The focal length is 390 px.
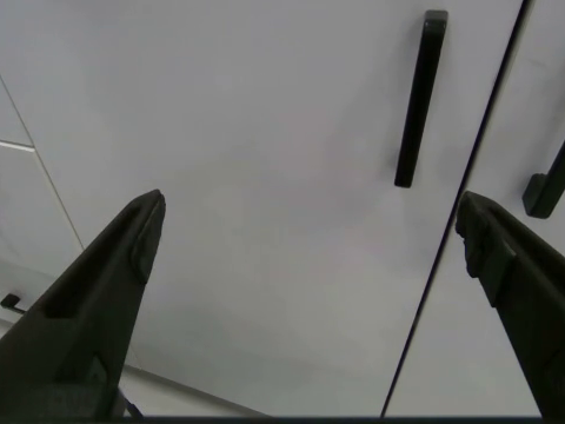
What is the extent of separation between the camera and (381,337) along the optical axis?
14.67 inches

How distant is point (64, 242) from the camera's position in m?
0.489

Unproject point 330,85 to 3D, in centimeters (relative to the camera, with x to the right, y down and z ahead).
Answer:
(3.1, -8.2, 25.2)

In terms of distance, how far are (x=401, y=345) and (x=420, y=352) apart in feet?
0.063

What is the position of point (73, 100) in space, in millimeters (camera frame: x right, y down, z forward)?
(-181, -96, 336)

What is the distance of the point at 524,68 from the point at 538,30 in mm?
20

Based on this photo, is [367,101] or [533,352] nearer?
[533,352]

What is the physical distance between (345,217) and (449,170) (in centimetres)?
8.6

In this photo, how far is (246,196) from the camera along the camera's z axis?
1.093ft

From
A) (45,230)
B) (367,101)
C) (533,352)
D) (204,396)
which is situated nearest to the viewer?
(533,352)

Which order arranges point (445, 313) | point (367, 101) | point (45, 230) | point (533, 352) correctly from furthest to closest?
point (45, 230), point (445, 313), point (367, 101), point (533, 352)

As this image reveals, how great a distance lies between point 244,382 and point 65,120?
0.396 meters

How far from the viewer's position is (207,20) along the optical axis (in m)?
0.253

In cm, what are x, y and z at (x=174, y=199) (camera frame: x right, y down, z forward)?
(-10.2, -1.2, 36.8)

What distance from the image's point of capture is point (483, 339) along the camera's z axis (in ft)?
1.058

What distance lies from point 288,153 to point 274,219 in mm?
69

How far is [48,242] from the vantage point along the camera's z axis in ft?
1.646

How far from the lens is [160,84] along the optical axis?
0.295m

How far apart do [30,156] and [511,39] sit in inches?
17.18

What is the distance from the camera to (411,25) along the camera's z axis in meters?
0.216

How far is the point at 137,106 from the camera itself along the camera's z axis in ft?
1.037

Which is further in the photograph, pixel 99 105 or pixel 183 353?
pixel 183 353

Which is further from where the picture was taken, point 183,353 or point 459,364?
point 183,353
